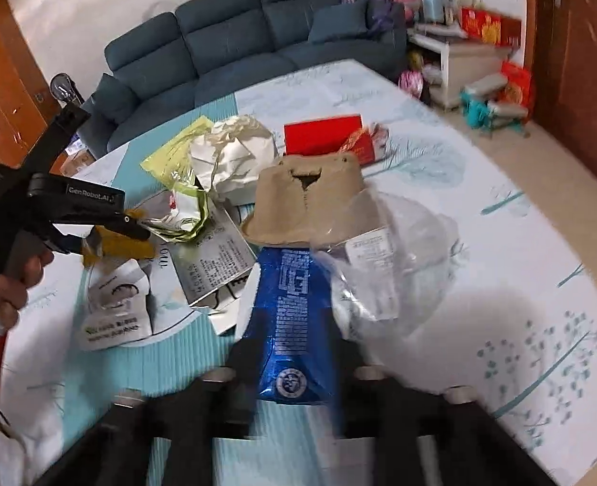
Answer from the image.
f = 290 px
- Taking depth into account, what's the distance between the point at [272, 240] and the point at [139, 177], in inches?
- 13.4 inches
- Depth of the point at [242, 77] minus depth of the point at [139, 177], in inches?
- 50.4 inches
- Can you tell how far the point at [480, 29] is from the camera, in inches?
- 56.5 inches
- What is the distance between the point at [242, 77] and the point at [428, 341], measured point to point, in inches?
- 77.3 inches
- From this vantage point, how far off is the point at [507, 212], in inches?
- 9.0 inches
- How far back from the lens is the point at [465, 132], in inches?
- 60.8 inches
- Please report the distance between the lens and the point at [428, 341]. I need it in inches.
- 6.9 inches
